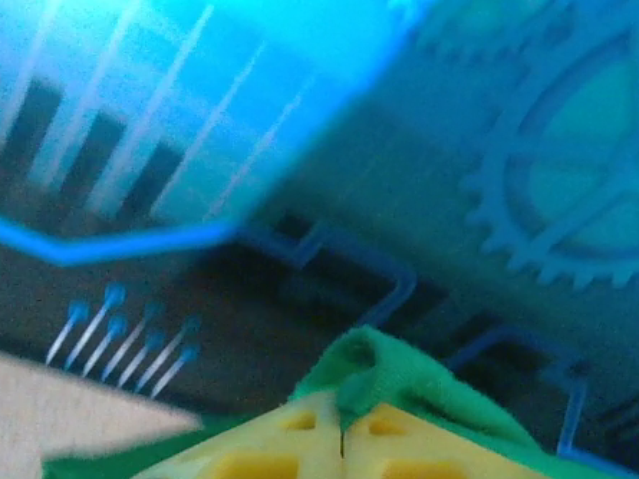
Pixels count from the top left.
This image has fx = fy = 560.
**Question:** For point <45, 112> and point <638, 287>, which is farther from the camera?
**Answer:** Point <638, 287> is more distant.

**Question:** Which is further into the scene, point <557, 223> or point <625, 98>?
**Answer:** Farther: point <557, 223>

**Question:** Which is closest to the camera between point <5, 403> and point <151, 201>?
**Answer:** Point <151, 201> is closer.

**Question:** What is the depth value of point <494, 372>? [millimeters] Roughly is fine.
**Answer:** It's 591 mm away.

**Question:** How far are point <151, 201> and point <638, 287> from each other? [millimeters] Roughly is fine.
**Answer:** approx 432 mm

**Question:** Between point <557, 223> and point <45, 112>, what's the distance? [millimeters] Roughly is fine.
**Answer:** roughly 388 mm

